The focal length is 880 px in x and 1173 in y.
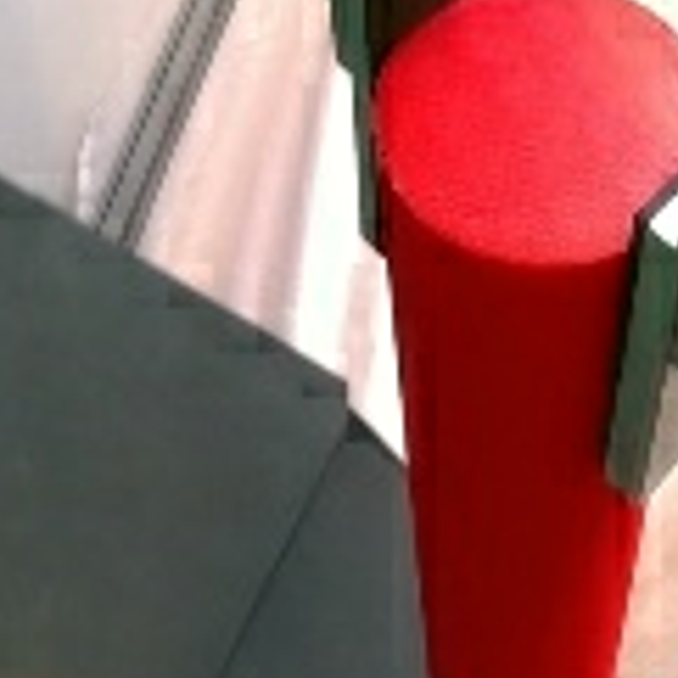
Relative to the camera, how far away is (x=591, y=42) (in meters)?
0.133

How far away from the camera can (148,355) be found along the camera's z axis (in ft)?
1.759

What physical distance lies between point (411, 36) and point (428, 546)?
67 millimetres

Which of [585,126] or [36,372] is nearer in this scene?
[585,126]

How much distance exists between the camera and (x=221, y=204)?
38.50 inches

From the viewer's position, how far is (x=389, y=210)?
0.126 metres

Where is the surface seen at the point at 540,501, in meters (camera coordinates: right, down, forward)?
(0.032, 0.019, 0.137)

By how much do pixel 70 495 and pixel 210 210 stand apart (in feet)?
1.752

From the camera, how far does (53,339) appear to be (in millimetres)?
490

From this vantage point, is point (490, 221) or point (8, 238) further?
point (8, 238)

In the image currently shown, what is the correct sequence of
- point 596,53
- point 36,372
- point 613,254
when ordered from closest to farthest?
point 613,254 < point 596,53 < point 36,372

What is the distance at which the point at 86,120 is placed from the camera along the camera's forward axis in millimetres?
1068

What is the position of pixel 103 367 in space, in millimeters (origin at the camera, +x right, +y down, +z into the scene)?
(-128, 13, 510)

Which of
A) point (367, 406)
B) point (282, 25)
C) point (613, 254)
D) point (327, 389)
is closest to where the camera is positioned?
point (613, 254)

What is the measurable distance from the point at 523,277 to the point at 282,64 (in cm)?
88.4

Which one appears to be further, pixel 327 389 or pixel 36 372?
pixel 327 389

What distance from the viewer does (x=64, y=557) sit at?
467 millimetres

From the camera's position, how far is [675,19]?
0.722 meters

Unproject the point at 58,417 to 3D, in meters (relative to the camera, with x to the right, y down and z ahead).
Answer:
(-0.144, 0.032, 0.482)

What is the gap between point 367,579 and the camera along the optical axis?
1.862 feet

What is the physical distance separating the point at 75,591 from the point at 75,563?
11 mm

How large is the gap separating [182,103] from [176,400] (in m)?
0.529

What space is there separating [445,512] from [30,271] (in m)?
0.385
